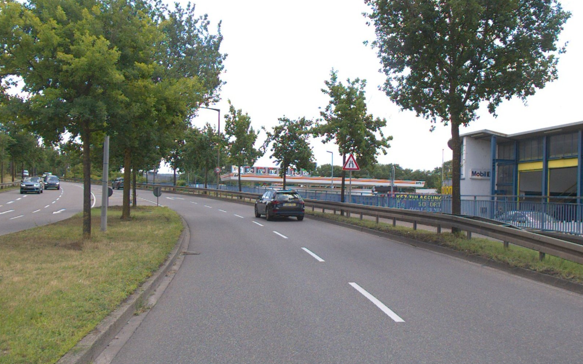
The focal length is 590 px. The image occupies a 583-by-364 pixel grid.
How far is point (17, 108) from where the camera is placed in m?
12.9

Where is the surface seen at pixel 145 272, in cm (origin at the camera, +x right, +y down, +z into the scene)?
(-236, 140, 947)

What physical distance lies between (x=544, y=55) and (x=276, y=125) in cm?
2602

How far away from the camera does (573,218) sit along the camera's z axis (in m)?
15.9

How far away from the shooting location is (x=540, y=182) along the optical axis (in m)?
41.4

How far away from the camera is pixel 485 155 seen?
41.6 metres

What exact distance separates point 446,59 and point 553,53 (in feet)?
9.35

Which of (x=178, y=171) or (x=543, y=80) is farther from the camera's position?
(x=178, y=171)

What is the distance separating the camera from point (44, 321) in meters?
6.04

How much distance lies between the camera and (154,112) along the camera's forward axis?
48.1ft

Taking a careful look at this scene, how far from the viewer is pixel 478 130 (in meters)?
39.4

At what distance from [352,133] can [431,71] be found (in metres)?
11.0

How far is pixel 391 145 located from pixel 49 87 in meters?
18.2

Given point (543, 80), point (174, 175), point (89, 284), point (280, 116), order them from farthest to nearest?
1. point (174, 175)
2. point (280, 116)
3. point (543, 80)
4. point (89, 284)

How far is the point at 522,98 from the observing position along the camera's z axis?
15.9m

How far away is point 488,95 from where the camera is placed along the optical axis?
16.8 metres

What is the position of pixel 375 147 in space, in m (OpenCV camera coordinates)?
(4.14, -1.61, 29.05)

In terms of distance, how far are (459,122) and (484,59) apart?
6.43ft

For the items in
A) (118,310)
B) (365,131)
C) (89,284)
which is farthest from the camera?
(365,131)

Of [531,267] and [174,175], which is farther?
[174,175]

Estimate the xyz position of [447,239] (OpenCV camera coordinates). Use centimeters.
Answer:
(397, 141, 1506)

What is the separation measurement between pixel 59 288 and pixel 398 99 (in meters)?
13.1

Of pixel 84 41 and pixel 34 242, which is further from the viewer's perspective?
pixel 34 242
